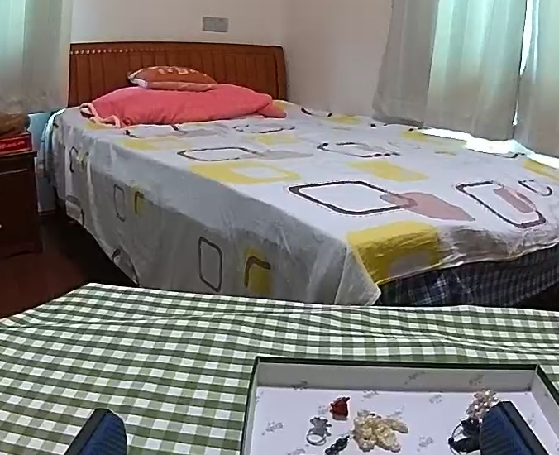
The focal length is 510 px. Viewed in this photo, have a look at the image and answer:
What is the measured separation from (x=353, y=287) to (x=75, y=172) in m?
1.497

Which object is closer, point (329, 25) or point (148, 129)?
point (148, 129)

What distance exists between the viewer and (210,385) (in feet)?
1.740

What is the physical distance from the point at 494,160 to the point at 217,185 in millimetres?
1122

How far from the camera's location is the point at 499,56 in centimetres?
188.7

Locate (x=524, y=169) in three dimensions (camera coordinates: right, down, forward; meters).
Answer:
(0.860, -0.222, 1.642)

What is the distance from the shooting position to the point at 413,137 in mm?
2078

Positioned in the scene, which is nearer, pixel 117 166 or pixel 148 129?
pixel 117 166

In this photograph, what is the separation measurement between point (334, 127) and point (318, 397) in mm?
1825

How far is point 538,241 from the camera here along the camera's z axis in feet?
3.896

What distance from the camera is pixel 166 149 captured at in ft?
5.097

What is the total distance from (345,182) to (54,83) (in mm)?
1743

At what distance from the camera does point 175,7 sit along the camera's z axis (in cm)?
265.8

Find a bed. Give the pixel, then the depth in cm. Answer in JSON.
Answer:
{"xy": [322, 197], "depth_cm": 103.3}

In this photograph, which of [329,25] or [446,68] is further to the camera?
[329,25]

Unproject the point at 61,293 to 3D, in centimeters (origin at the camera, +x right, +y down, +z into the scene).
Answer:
(-83.6, 23.5, 180.7)

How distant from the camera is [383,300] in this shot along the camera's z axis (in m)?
0.863

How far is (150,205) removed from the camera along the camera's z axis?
1.347 metres
